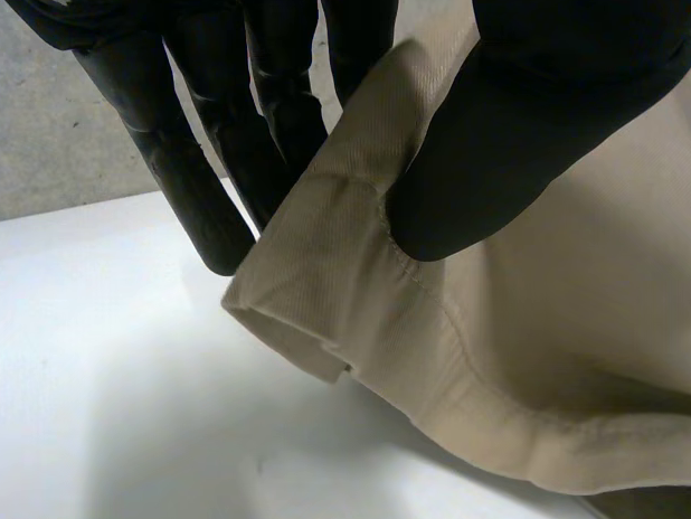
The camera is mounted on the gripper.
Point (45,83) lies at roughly fifty-one centimetres from the camera.
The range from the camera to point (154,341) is twenty-seven centimetres.
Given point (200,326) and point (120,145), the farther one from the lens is point (120,145).
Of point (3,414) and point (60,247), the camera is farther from point (60,247).
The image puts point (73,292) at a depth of thirty-three centimetres.
